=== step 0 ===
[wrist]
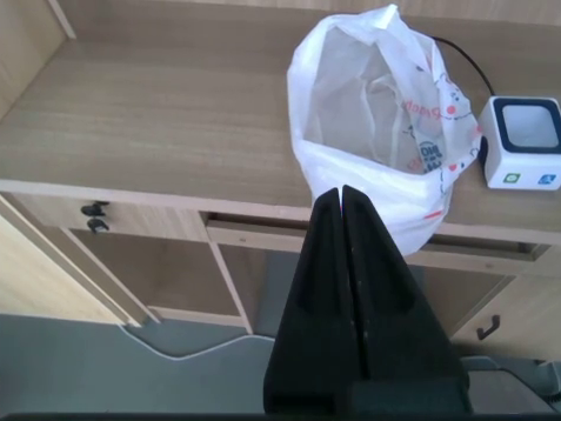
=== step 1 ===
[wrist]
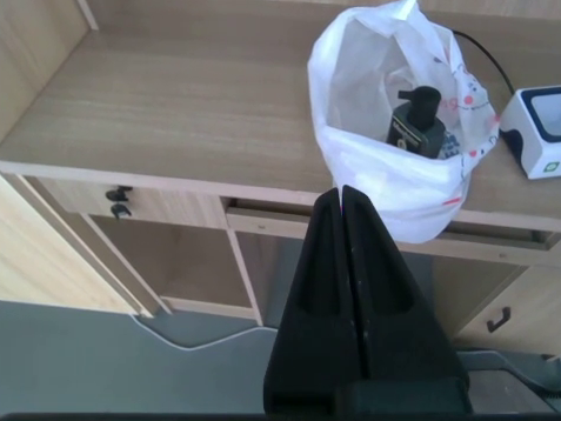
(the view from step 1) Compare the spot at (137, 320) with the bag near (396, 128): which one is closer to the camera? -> The bag near (396, 128).
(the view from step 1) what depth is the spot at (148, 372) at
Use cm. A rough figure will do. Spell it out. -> One hundred ten centimetres.
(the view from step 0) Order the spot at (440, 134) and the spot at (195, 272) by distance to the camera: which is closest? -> The spot at (440, 134).
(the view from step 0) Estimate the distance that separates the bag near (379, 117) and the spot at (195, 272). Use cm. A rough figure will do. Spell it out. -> Seventy-three centimetres.
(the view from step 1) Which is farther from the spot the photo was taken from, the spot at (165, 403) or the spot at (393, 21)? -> The spot at (165, 403).
